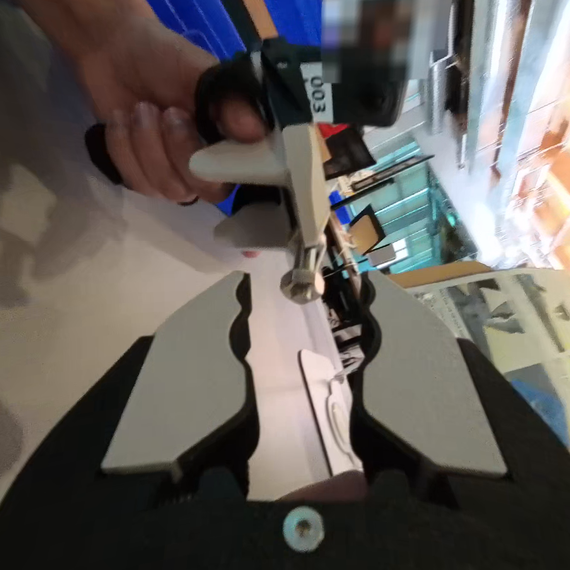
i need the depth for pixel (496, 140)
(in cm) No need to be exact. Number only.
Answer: 474
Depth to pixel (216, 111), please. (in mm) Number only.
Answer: 167
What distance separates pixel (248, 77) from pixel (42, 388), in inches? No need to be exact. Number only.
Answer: 7
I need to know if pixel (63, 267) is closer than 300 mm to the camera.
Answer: yes
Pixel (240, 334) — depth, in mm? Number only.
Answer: 99
